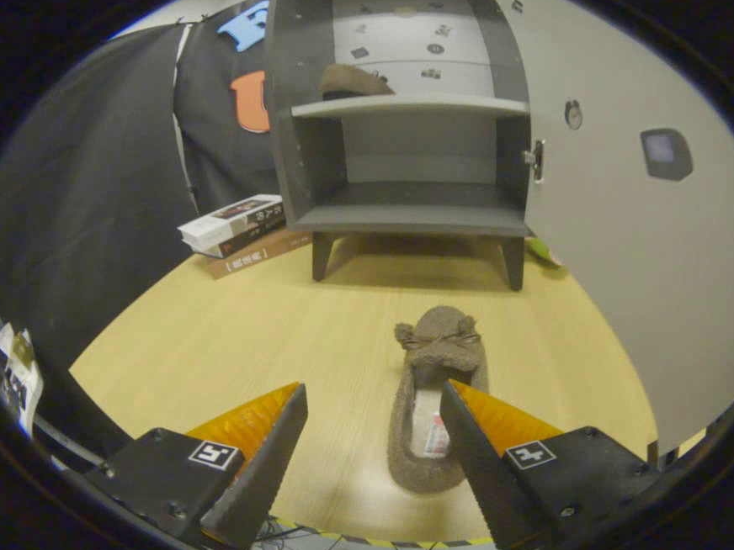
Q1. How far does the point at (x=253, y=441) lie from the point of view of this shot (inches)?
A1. 2.9 inches

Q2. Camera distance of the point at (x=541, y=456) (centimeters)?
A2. 4.9 centimeters

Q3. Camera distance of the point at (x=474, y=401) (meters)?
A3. 0.107 meters

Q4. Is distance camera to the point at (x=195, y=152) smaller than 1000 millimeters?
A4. yes

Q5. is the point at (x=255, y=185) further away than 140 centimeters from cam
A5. no

